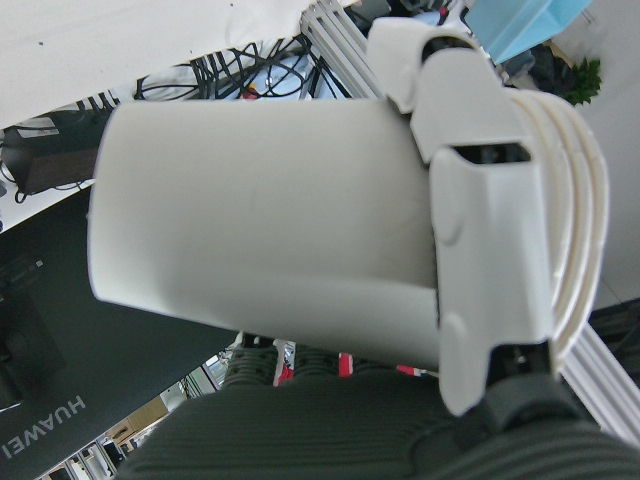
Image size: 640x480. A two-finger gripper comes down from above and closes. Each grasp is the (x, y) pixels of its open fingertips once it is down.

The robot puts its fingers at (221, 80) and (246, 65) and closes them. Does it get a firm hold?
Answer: Yes

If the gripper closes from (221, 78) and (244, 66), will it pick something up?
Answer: Yes

